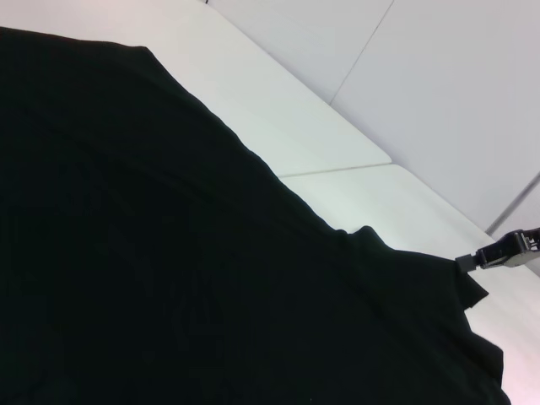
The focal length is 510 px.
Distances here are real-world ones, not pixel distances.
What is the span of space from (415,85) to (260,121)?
1.019 ft

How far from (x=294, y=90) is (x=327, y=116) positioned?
8.4cm

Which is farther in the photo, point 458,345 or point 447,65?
point 447,65

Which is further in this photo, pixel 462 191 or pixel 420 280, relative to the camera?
pixel 462 191

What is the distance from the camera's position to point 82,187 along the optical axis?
1.448 ft

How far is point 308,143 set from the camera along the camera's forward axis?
0.797m

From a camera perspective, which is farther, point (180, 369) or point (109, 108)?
point (109, 108)

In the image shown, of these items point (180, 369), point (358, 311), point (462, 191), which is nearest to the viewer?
point (180, 369)

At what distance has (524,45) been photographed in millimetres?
784

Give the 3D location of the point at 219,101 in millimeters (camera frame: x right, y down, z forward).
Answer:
(-65, -152, 752)

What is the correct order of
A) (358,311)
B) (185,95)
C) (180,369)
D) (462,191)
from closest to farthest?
(180,369) → (358,311) → (185,95) → (462,191)

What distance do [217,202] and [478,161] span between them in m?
0.522

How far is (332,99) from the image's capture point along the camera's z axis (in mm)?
1009

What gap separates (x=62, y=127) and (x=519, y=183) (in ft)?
2.227

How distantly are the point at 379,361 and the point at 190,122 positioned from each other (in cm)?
36.2

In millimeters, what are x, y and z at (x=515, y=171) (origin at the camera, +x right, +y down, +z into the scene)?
(396, -53, 821)

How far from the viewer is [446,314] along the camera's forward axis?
533mm

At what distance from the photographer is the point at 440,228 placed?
782 mm

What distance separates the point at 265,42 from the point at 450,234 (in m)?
0.567

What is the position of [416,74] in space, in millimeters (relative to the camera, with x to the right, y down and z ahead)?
(263, -226, 896)

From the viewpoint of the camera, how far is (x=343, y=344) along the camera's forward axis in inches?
17.32

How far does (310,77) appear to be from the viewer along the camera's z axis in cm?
103.1

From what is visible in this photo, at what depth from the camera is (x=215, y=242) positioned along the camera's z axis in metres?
0.469
